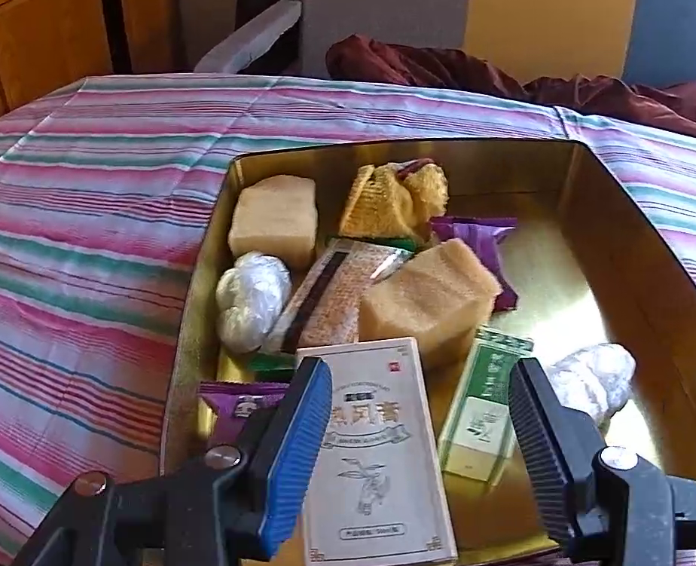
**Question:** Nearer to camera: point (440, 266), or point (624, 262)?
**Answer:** Point (440, 266), it seems.

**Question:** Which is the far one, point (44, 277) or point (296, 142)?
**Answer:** Point (296, 142) is farther.

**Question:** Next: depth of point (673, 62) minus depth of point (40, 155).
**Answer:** About 12.9 inches.

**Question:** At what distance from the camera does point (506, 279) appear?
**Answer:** 11.7 inches.

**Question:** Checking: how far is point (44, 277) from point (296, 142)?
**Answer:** I'd say 10.3 inches.

